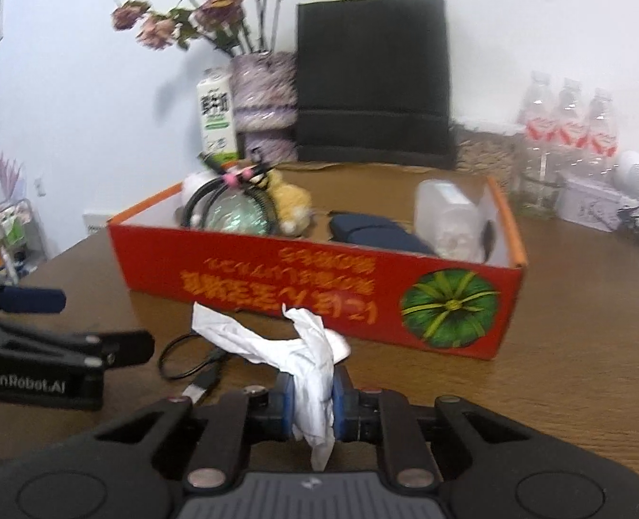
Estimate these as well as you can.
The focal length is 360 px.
Question: Has the point at 279,48 got more than 100 centimetres of space between it and the camera?
Answer: No

Question: Tell me the distance from the viewpoint to the point at 406,110. (Unit: cm)
Answer: 50.6

Question: What's the camera-distance offset of the point at 158,366 beyond the crumpled white tissue at 308,366 in cm?
Answer: 9.2

Question: Depth estimate for the point at 305,394, please. (Unit: cm)
Answer: 11.9

